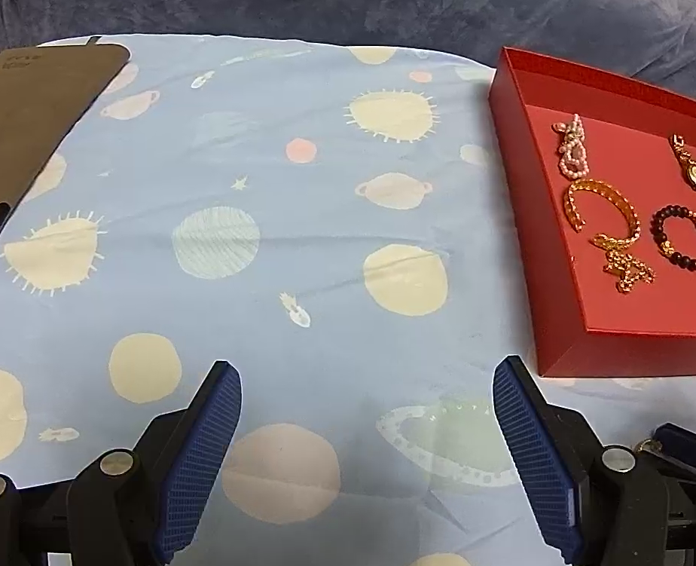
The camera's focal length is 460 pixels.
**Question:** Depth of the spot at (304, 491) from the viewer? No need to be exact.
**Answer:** About 18 cm

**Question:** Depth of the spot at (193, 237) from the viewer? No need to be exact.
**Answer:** About 24 cm

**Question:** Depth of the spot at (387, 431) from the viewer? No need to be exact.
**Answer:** About 20 cm

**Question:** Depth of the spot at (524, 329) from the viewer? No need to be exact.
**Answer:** About 23 cm

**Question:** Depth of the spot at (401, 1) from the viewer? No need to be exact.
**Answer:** About 68 cm

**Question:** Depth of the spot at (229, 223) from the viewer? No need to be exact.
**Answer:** About 25 cm

